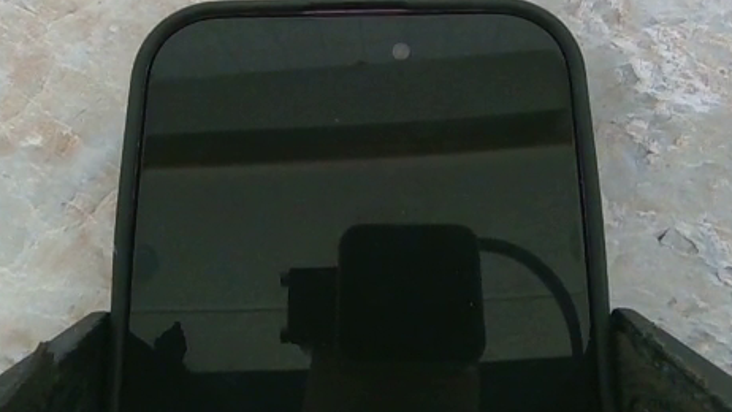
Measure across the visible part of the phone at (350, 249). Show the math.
Real size ≈ 7.4 cm
Edge pixels: (116, 249), (602, 249)
Apparent size = 602 - 116 = 486 px
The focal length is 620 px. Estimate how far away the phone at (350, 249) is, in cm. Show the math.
Distance = focal length × real size / apparent size = 620 × 7.4 / 486 = 9.4 cm
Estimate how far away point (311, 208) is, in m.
0.094
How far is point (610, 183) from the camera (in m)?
0.106
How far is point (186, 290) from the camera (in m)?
0.092
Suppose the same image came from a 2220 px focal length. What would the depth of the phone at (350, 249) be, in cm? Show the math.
Distance = focal length × real size / apparent size = 2220 × 7.4 / 486 = 33.8 cm
